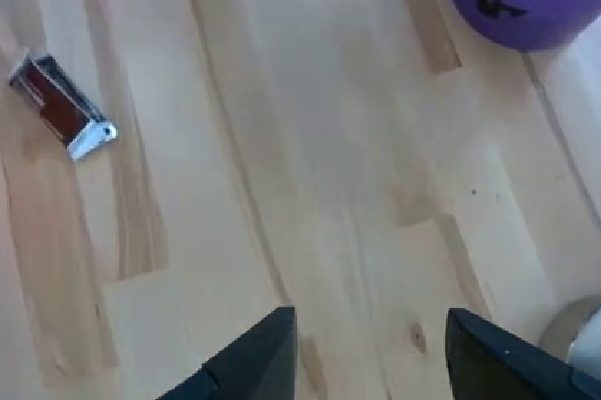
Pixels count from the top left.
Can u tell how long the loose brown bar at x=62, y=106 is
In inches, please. 2.9 inches
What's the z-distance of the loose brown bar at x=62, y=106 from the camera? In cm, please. 28.4 centimeters
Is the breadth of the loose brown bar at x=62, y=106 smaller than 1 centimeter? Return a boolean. false
